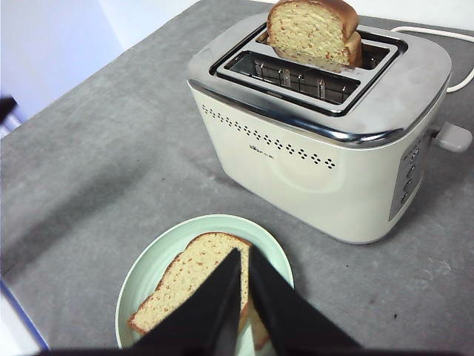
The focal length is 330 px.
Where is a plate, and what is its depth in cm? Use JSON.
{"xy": [149, 268], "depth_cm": 41.7}
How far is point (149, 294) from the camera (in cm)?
40.0
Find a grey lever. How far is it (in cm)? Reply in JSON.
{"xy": [453, 136], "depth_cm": 30.7}
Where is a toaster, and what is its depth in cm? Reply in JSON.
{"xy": [318, 164], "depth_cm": 30.0}
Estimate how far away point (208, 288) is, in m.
0.089
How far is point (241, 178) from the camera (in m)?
0.447
